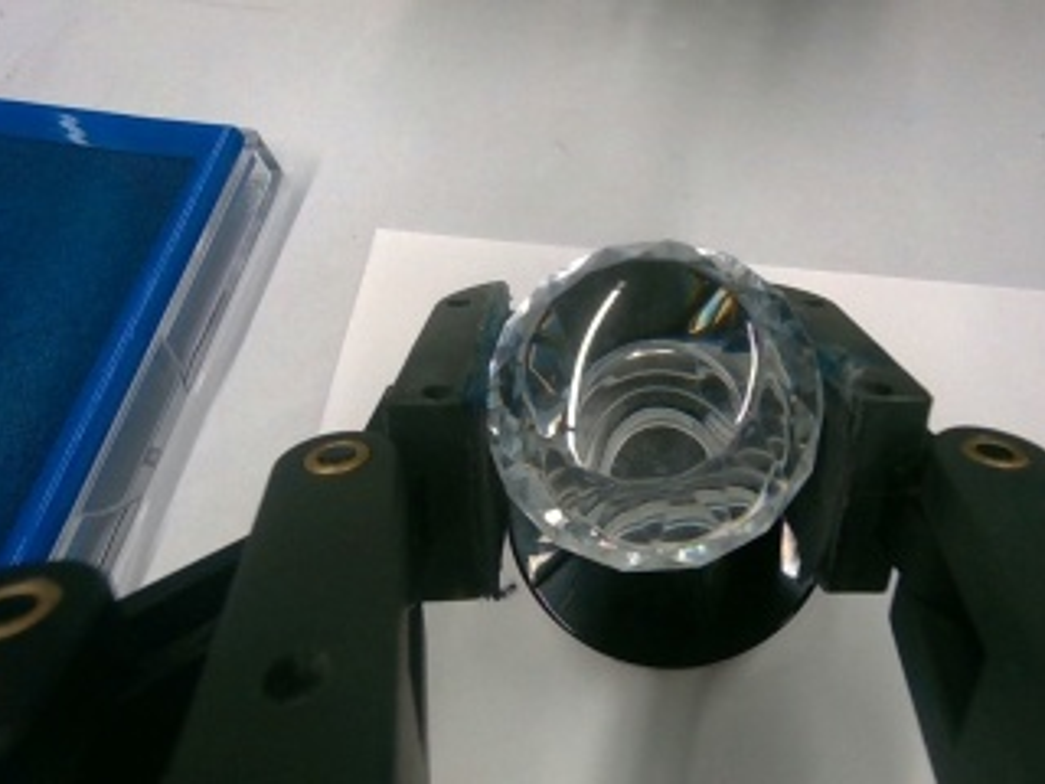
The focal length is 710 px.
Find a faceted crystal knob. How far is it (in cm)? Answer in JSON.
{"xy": [654, 370], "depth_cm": 10.0}
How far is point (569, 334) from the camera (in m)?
0.10
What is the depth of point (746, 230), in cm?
15.0
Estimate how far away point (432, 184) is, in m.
0.16
